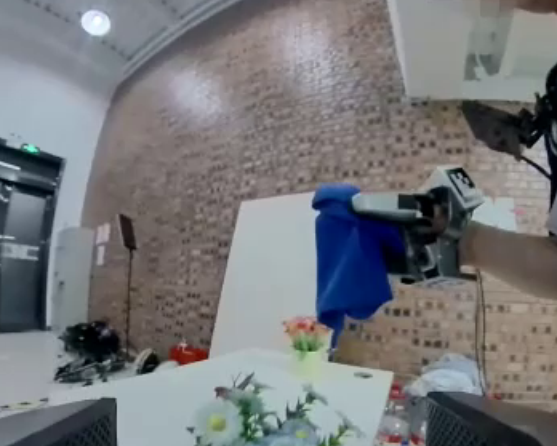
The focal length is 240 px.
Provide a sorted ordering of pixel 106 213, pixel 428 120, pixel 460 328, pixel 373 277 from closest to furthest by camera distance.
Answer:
pixel 373 277 < pixel 460 328 < pixel 428 120 < pixel 106 213

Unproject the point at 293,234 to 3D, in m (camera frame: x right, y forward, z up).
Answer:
(0.109, 1.752, -0.078)

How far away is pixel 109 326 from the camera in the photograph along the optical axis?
270.1cm

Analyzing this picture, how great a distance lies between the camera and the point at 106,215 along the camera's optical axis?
3388 mm

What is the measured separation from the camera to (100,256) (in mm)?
3232

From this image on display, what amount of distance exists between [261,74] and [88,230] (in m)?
3.439

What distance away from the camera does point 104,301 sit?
290.6 cm

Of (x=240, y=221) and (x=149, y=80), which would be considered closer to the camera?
(x=240, y=221)

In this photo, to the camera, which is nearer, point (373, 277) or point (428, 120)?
point (373, 277)

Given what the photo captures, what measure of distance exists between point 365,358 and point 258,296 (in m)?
0.850

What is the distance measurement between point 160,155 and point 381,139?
2575 millimetres

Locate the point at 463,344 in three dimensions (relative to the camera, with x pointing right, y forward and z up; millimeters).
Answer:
(1133, 1130, -673)

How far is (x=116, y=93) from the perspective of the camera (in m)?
4.575

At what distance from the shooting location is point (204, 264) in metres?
2.192

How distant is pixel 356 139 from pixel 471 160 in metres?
0.825

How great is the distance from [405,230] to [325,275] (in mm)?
114

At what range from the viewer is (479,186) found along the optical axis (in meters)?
1.347

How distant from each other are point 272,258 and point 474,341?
1446 mm

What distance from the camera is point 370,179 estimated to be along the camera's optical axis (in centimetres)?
169.6

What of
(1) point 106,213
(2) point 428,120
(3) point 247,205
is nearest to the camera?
(2) point 428,120

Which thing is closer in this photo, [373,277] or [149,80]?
[373,277]

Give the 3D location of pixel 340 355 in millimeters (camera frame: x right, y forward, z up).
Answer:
(418, 1410, -862)

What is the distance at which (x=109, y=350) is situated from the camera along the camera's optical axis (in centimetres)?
235.9
